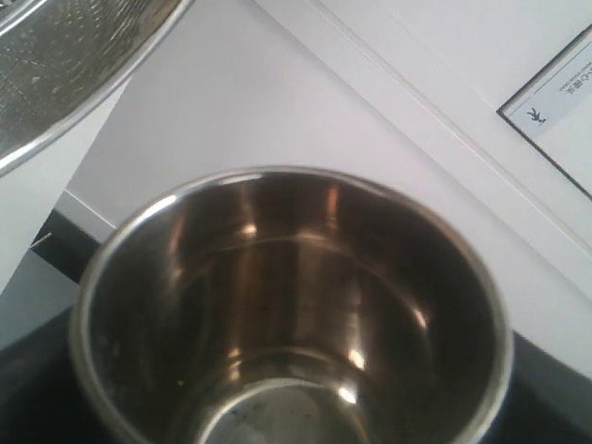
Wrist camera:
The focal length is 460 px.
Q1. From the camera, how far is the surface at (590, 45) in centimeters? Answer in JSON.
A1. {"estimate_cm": 67.4}

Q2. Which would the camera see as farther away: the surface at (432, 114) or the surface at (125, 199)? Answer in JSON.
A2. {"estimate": "surface at (125, 199)"}

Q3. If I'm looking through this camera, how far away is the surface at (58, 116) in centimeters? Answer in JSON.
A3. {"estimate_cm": 17.6}

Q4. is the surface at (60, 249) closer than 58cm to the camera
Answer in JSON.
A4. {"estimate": false}

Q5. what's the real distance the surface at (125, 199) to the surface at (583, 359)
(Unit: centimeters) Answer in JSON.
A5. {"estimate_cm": 92.9}

